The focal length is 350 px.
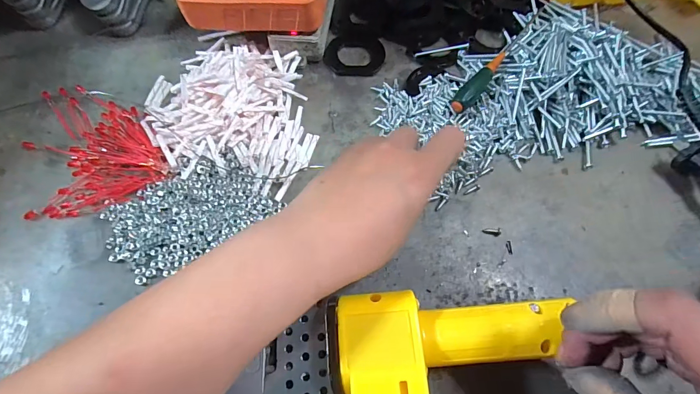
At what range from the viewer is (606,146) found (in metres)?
0.320

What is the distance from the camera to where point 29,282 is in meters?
0.261

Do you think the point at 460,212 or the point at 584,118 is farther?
the point at 584,118

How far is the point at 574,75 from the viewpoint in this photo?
0.317m

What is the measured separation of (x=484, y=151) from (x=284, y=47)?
209 mm

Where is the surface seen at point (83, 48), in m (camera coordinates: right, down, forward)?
(-0.264, -0.147, 0.351)

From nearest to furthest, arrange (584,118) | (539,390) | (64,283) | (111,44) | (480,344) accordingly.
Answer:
(480,344) → (539,390) → (64,283) → (584,118) → (111,44)

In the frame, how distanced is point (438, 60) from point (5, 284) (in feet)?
1.338

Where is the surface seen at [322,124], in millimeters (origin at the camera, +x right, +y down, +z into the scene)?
(-25, -66, 322)

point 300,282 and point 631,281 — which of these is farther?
point 631,281

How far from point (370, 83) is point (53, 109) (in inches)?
11.41

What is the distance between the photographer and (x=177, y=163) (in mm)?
294

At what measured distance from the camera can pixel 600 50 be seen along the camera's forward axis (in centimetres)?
32.9

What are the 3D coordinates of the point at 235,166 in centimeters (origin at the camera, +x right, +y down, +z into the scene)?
(-9.6, -2.5, 29.6)

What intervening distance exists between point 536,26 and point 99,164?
0.419 meters

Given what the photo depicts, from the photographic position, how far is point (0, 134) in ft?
1.013

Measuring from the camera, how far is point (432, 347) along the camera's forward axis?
0.205m

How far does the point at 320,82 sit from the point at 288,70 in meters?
0.032

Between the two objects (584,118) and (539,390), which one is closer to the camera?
(539,390)

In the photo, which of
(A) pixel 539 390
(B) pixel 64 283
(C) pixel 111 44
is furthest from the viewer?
(C) pixel 111 44

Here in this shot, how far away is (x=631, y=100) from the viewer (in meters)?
0.320

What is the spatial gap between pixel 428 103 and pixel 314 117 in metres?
0.105

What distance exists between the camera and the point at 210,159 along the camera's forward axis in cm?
29.7
